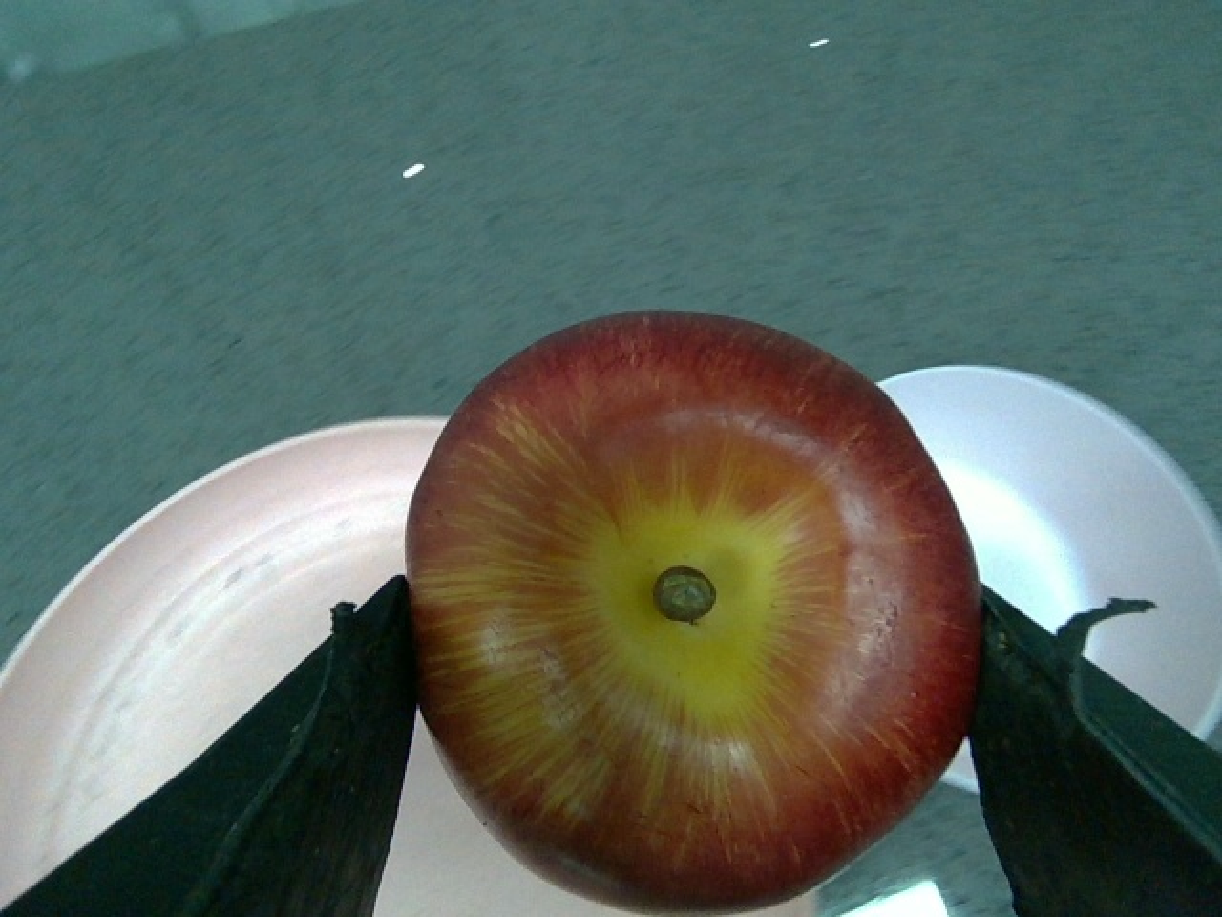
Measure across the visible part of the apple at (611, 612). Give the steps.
True span ~ 6.7 cm
Edges: (413, 612), (980, 612)
Apparent span = 980 - 413 = 567 px
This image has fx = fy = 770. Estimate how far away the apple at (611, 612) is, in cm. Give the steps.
Depth = focal length * true span / apparent span = 770 * 6.7 / 567 = 9.1 cm
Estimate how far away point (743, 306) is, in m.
0.291
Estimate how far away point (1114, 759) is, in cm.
6.9
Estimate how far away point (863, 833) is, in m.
0.084
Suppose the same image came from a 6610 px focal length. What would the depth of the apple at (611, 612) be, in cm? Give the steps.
Depth = focal length * true span / apparent span = 6610 * 6.7 / 567 = 78.1 cm
